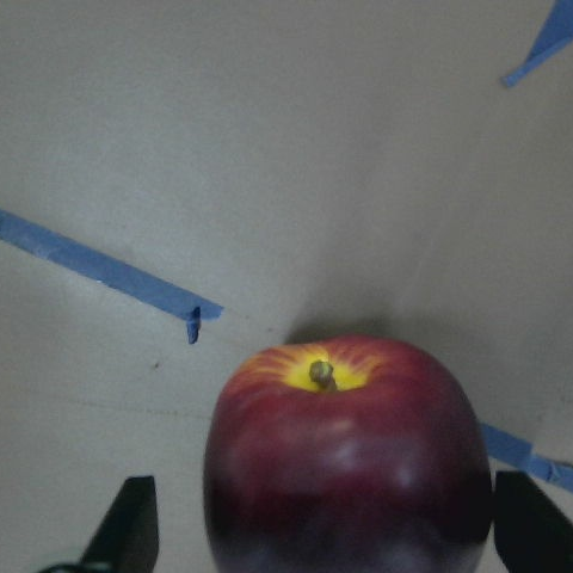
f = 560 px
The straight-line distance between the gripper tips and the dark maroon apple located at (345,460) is 1.6 inches.
